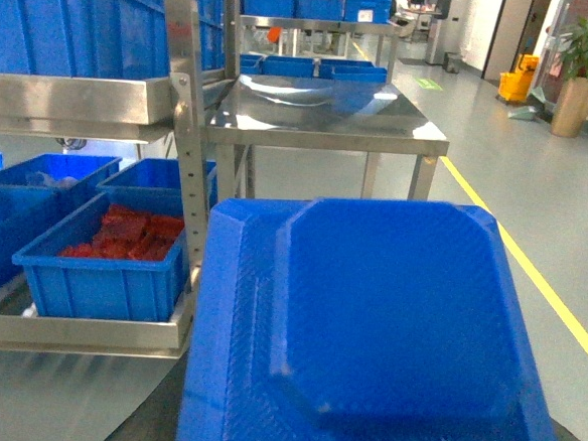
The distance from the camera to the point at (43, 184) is 155 centimeters.
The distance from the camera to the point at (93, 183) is 152 centimeters.
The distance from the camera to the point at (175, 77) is 79 centimeters.
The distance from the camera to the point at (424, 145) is 94 centimeters.
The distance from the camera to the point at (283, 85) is 136 centimeters.
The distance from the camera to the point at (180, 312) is 101 centimeters.
